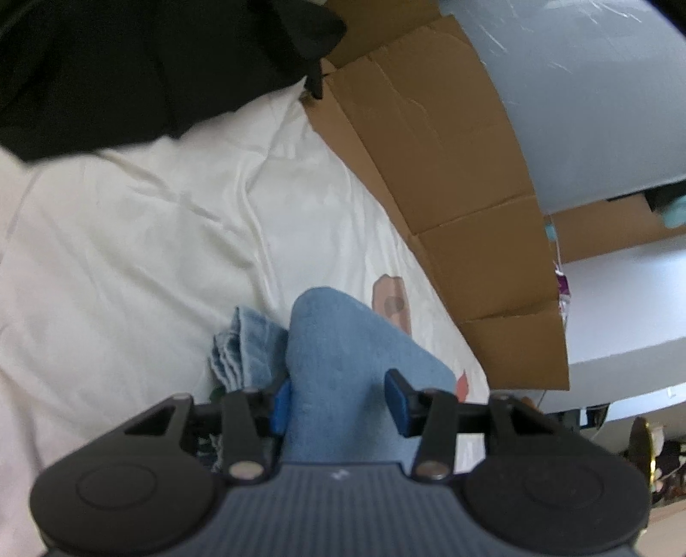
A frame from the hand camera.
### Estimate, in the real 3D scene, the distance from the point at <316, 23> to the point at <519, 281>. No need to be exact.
~21 inches.

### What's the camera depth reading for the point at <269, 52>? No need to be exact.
~7 inches.

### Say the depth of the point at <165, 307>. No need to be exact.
~6 inches.

